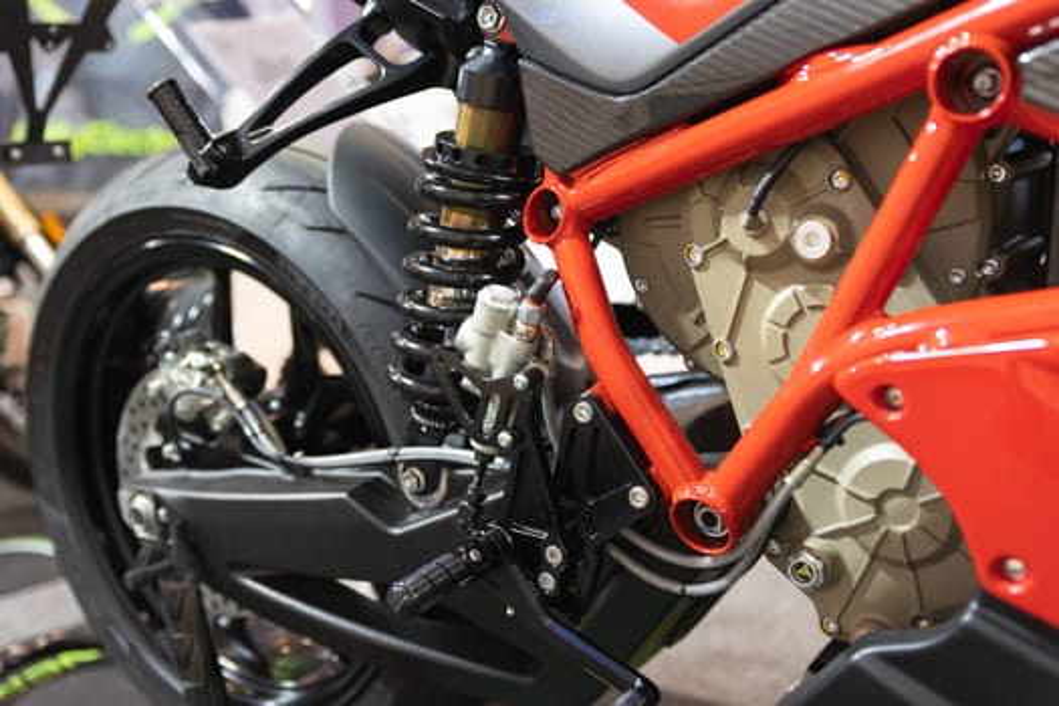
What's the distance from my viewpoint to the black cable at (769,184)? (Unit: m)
1.089 m.
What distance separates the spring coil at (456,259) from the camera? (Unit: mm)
1257 mm.
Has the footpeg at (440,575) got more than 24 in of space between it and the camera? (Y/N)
Y.
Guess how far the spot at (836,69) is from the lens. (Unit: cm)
103.5 cm.
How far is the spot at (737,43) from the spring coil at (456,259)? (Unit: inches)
11.0 in.
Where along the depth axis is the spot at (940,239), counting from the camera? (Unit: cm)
106.4 cm.
